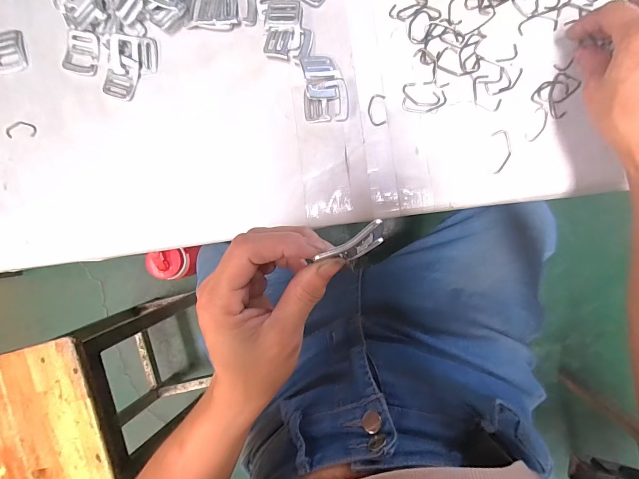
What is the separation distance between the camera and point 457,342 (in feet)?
1.24

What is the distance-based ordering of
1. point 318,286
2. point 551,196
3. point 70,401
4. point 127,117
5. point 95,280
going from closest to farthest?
1. point 318,286
2. point 551,196
3. point 127,117
4. point 70,401
5. point 95,280

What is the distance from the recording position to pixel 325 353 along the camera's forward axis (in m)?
0.37

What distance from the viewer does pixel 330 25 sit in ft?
1.09

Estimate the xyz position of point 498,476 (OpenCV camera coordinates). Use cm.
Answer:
(12.8, 17.0, 24.2)

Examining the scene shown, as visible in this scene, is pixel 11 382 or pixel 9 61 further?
pixel 11 382

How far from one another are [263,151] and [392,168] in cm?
13.2

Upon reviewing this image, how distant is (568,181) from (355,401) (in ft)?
0.90

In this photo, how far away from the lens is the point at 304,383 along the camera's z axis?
1.125 ft

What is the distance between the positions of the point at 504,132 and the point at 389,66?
12.3 centimetres

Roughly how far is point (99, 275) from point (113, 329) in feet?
2.67

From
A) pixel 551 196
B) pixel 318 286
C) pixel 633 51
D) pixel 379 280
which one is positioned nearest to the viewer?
pixel 318 286

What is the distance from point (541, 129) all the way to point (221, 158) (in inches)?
12.25

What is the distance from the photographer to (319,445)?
0.29 meters

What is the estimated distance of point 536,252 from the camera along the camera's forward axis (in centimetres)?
45.7

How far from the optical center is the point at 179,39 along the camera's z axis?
0.36 meters

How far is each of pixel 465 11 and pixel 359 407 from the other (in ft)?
1.22

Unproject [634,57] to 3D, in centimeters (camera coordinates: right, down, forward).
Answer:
(20.6, -11.9, 22.1)

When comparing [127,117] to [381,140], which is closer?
[381,140]

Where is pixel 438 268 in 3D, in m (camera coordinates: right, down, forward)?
(0.161, 0.040, 0.459)

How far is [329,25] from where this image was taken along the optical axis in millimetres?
333

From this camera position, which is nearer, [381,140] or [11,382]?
[381,140]

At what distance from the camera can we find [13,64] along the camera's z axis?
1.315 feet
